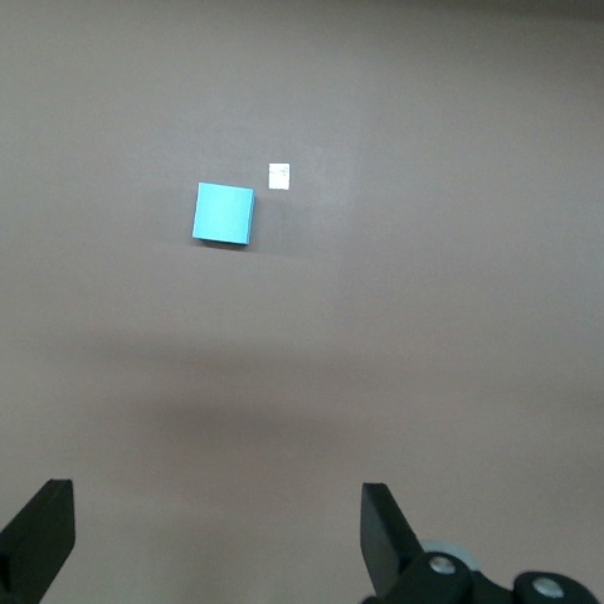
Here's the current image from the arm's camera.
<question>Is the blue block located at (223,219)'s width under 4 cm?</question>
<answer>nope</answer>
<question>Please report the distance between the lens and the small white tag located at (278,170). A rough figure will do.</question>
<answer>58 cm</answer>
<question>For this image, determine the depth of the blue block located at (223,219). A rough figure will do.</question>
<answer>57 cm</answer>
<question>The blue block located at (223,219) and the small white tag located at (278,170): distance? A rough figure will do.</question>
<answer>9 cm</answer>
